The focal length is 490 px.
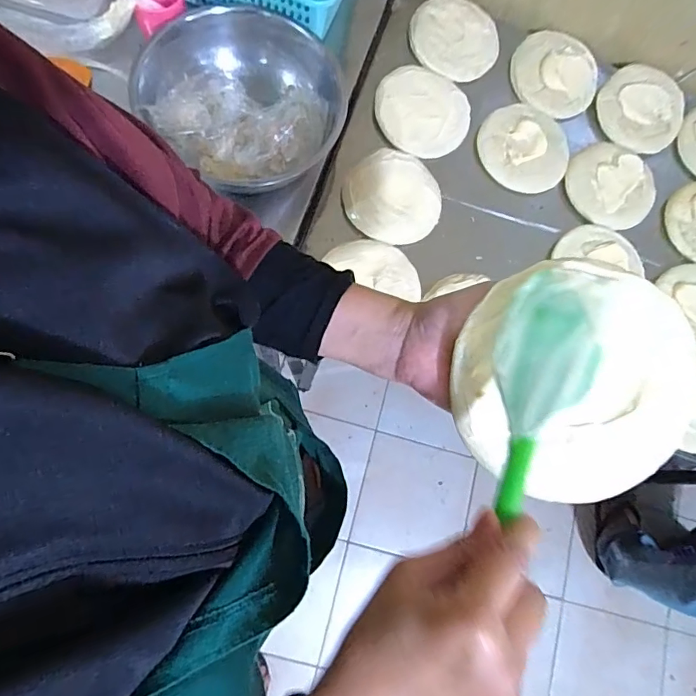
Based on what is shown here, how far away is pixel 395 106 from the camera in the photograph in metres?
0.74

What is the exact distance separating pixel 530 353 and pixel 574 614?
1312mm

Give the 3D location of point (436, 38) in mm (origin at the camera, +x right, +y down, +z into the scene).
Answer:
(139, -488, 769)

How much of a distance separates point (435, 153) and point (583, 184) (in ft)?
0.78

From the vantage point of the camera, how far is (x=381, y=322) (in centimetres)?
33.6

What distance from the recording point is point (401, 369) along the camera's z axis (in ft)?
1.09

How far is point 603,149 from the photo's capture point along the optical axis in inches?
30.40

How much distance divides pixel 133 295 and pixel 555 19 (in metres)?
0.89

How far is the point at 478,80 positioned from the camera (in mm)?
781

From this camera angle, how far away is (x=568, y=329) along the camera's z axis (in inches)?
10.43

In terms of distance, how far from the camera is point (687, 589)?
3.018ft

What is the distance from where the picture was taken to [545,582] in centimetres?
131.0

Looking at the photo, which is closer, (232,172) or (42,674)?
(42,674)

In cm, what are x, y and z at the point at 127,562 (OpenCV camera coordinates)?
(-8.8, 8.5, 19.4)

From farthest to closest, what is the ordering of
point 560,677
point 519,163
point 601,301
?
1. point 560,677
2. point 519,163
3. point 601,301

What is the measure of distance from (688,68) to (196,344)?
3.098ft

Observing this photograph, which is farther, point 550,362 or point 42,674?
point 550,362

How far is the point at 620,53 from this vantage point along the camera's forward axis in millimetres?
805

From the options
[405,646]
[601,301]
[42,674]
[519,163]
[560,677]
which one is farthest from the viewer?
[560,677]

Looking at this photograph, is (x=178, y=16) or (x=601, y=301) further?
(x=178, y=16)

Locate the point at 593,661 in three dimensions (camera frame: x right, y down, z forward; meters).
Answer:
(0.629, 0.803, 1.250)

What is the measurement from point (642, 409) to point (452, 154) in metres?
0.56

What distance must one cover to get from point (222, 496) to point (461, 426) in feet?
0.51
